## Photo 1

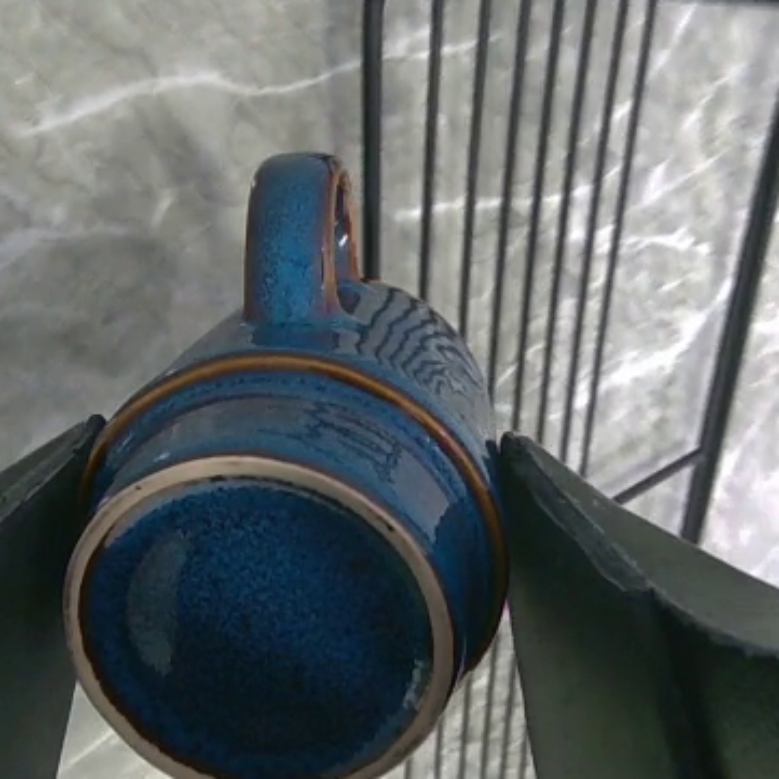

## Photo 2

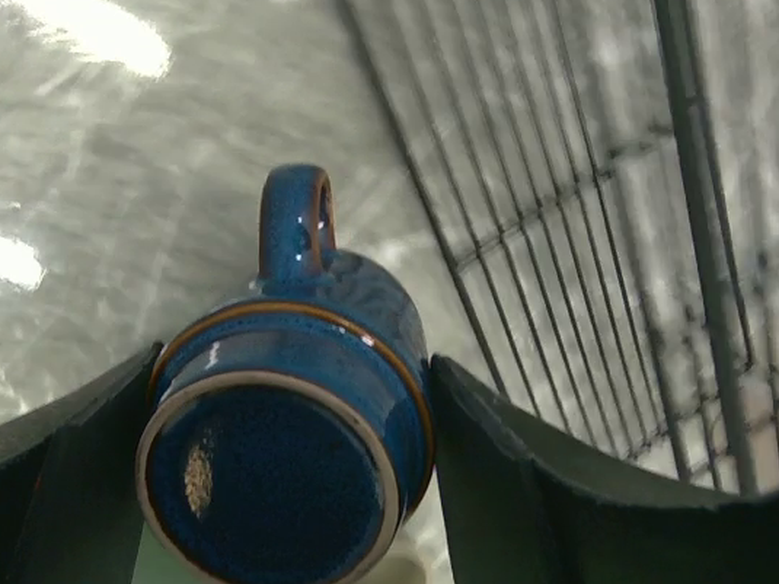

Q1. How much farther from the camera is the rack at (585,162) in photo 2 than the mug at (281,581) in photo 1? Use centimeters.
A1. 22.7

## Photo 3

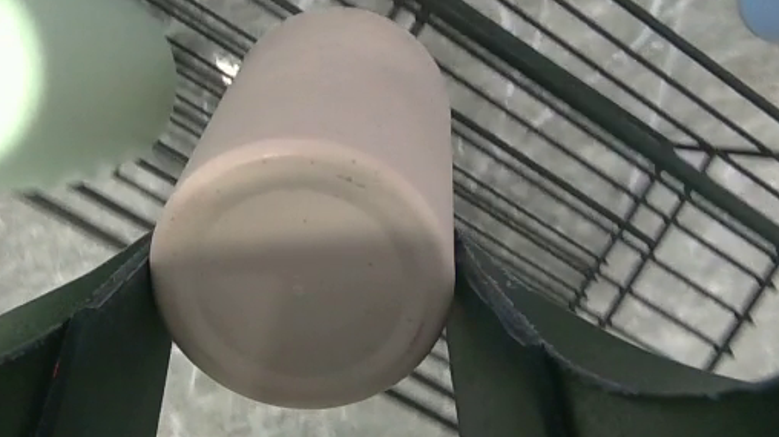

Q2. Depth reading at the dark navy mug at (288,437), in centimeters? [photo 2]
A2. 10.1

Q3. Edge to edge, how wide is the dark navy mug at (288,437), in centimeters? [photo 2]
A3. 5.9

